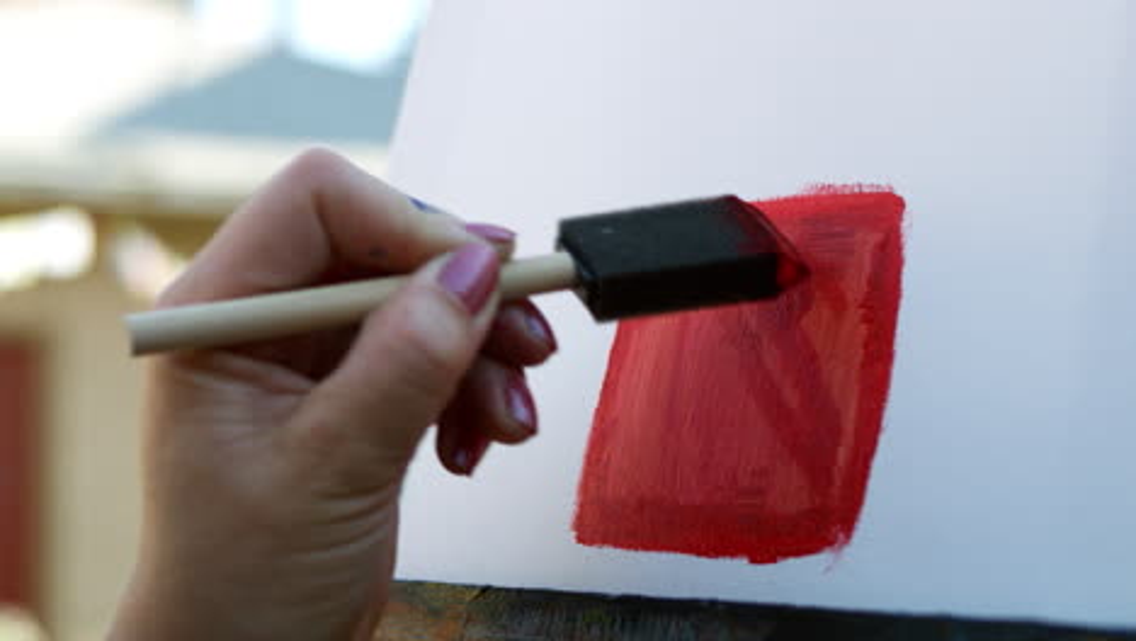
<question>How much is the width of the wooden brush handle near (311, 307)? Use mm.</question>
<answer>About 9 mm</answer>
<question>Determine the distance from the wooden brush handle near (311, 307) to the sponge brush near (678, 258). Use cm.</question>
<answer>About 9 cm</answer>
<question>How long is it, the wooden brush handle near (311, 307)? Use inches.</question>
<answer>About 4 in</answer>
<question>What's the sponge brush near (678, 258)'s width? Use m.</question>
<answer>About 0.03 m</answer>
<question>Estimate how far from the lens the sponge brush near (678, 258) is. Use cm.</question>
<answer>About 47 cm</answer>
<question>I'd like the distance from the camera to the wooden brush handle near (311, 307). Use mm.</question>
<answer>About 447 mm</answer>
